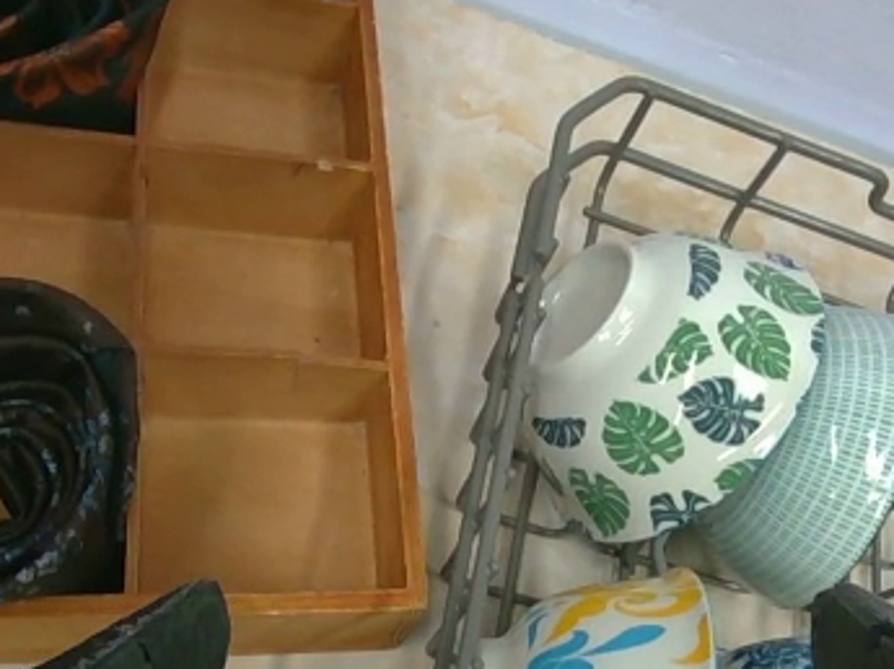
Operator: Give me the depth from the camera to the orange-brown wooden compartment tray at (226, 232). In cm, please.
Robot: 39.6 centimetres.
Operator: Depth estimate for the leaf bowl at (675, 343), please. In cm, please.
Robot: 30.7 centimetres.
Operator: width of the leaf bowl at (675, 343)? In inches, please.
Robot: 3.3 inches.
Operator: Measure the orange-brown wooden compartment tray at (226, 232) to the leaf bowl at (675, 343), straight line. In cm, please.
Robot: 19.2 centimetres.
